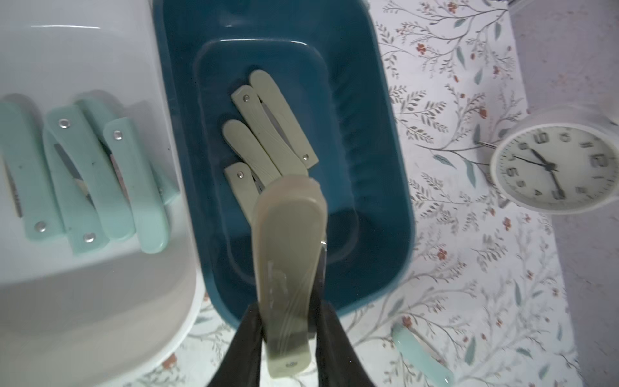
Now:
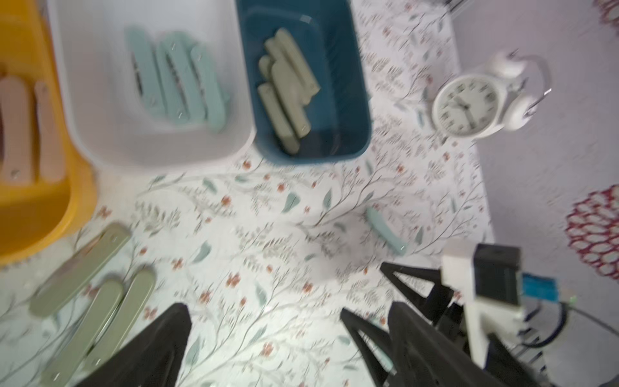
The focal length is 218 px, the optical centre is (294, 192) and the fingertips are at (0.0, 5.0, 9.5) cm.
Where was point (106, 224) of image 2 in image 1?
out of view
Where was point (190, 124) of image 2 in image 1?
[107, 249]
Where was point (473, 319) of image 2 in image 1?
out of view
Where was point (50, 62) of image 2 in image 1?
out of view
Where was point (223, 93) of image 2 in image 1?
[163, 186]
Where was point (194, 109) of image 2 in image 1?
[113, 224]
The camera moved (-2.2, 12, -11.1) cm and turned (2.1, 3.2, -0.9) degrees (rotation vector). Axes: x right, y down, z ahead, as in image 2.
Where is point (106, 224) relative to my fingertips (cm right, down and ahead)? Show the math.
Match in image 1: out of view, so can't triangulate
Estimated depth ≈ 23.2 cm
Right of the camera ≈ -20.1 cm
Down from the camera ≈ 3.2 cm
Offset = (right, down, depth) - fingertips = (-20.1, 3.2, 23.2) - (0.0, 5.0, 9.5) = (-20.1, -1.8, 13.7) cm
Would closing now pinch that exact spot? no
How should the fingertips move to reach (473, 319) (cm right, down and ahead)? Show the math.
Match in image 1: out of view, so can't triangulate
Estimated depth ≈ 17.8 cm
Right of the camera ≈ 14.7 cm
Down from the camera ≈ 9.8 cm
Offset = (right, down, depth) - fingertips = (14.7, 9.8, 17.8) - (0.0, 5.0, 9.5) = (14.7, 4.8, 8.3) cm
Would closing now pinch that exact spot? no
